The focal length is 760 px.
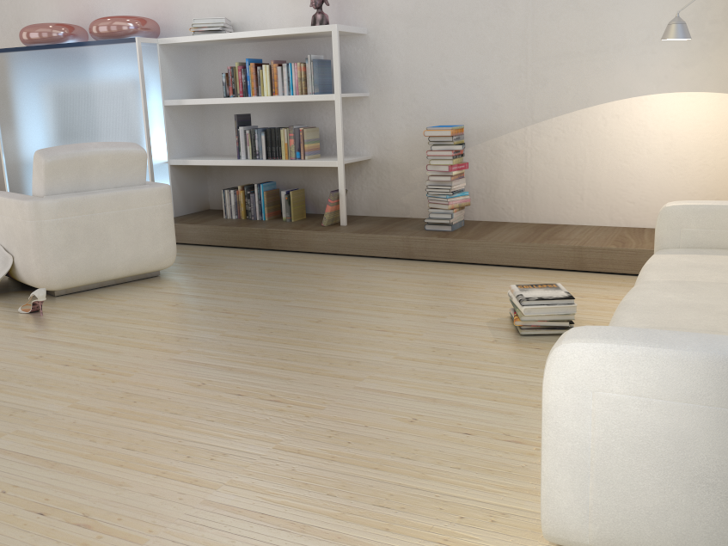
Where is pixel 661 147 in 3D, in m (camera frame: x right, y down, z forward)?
(1.91, -0.80, 4.84)

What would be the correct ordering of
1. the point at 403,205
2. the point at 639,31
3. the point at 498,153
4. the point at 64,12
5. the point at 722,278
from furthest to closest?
1. the point at 64,12
2. the point at 403,205
3. the point at 498,153
4. the point at 639,31
5. the point at 722,278

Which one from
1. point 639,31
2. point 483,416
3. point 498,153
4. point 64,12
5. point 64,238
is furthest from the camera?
point 64,12

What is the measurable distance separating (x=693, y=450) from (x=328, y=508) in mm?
964

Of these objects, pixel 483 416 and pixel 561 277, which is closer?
pixel 483 416

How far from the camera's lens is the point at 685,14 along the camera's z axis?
4612mm

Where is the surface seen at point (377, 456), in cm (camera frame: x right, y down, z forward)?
(4, 56, 234)

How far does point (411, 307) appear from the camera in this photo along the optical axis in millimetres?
3943

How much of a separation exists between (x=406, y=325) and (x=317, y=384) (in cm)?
82

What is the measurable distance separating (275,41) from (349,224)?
5.33ft

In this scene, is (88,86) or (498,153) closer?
(498,153)

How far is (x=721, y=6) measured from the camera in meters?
4.52

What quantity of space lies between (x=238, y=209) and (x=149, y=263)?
1409mm

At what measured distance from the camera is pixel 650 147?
487 cm

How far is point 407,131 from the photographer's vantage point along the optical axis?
221 inches

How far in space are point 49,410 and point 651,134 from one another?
12.7 feet

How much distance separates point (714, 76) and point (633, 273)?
1.35 meters

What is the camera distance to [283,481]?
221 centimetres

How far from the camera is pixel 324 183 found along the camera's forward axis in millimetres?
6037

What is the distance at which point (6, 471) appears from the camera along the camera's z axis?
2343mm

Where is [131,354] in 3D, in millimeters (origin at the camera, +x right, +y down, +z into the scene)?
(-1024, 359, 3379)

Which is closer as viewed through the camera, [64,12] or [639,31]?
[639,31]

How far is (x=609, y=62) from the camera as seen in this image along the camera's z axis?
487 cm
